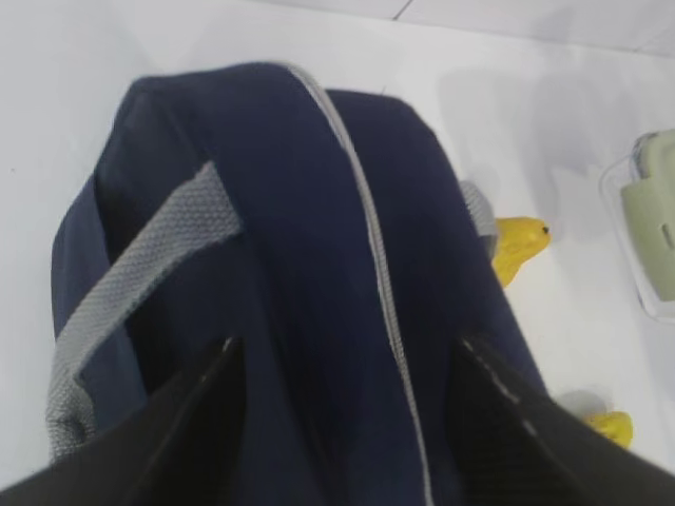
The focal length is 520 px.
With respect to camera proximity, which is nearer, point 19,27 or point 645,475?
point 645,475

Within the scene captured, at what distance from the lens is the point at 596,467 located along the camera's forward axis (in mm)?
69

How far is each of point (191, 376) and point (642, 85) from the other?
745 millimetres

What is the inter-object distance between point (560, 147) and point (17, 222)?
1.605ft

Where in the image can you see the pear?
[519, 246]

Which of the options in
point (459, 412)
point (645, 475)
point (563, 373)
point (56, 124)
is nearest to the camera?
point (645, 475)

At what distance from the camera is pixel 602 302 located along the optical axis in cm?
49.5

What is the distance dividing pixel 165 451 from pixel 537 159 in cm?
50.7

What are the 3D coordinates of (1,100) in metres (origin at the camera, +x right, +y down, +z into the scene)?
(-0.180, -0.072, 0.280)

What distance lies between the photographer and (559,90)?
57.4cm

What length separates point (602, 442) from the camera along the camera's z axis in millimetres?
77

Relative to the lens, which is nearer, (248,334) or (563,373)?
(248,334)

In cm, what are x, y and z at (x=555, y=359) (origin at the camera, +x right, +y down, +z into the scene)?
(18.3, 10.4, 43.8)

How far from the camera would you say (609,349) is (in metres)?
0.478

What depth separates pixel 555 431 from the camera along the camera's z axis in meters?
0.079

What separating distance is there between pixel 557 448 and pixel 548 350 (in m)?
0.398

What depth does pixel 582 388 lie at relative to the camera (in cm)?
44.4

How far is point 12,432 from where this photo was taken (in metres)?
0.235
